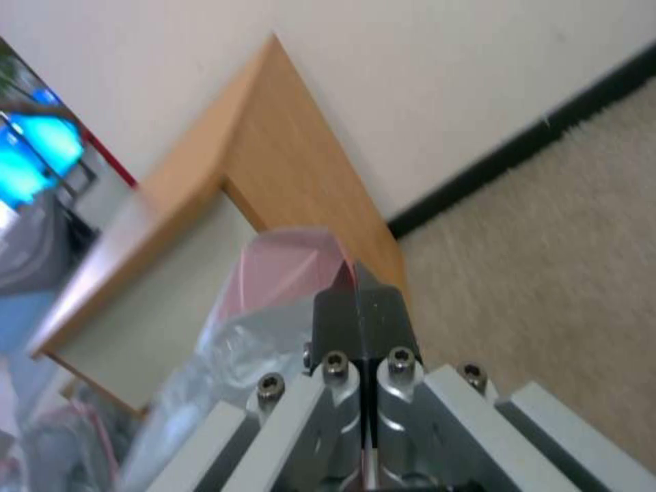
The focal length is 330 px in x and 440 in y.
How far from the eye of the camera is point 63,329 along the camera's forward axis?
1.410ft

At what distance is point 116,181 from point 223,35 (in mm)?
656

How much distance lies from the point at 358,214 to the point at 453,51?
0.932 ft

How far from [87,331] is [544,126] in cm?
84.8

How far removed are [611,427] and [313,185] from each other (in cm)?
45.0

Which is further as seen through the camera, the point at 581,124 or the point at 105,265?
the point at 581,124

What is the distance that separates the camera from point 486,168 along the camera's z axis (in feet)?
2.389

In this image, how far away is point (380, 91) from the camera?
64.8 centimetres

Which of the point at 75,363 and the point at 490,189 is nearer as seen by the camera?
the point at 75,363

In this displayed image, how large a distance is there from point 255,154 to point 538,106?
1.941 feet

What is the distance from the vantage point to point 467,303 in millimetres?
621

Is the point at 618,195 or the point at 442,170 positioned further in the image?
the point at 442,170

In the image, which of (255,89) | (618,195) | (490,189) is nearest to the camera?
(255,89)

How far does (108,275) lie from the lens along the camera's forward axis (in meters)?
0.369

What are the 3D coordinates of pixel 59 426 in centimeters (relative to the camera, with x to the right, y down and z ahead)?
(-65.9, 33.6, 81.5)

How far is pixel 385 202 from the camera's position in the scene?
78.1cm

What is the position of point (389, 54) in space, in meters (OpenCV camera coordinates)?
(0.113, -0.262, 0.613)

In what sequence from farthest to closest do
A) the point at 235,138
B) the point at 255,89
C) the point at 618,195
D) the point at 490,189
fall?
1. the point at 490,189
2. the point at 618,195
3. the point at 255,89
4. the point at 235,138

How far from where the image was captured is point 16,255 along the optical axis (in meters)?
4.272

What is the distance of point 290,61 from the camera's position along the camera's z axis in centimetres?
57.9

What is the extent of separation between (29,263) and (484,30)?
565.7cm

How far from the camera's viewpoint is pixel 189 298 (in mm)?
413

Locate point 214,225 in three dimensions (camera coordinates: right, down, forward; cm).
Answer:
(-11.6, -1.5, 34.7)
